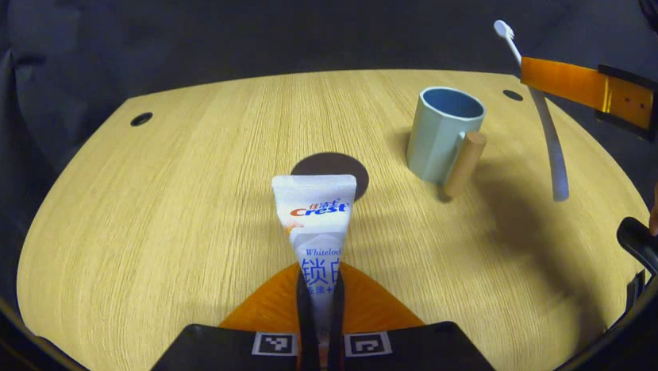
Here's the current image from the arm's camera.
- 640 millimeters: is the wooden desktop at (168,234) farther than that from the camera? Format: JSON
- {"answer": false}
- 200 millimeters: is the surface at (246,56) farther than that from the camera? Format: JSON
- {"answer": true}
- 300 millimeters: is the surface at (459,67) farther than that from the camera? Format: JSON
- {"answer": true}
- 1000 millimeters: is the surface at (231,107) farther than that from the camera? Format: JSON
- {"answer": false}
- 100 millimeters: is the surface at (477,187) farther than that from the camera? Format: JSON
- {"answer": true}
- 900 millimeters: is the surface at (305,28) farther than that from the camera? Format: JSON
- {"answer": false}
